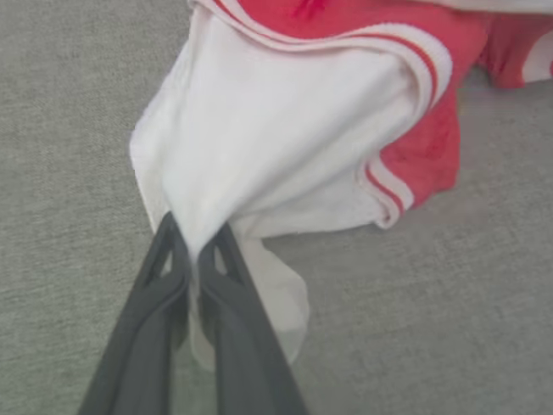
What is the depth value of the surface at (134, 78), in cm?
Depth: 16.6 centimeters.
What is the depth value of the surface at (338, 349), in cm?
Depth: 13.5 centimeters.
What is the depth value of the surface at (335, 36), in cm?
Depth: 12.4 centimeters.
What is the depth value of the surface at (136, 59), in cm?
Depth: 17.0 centimeters.
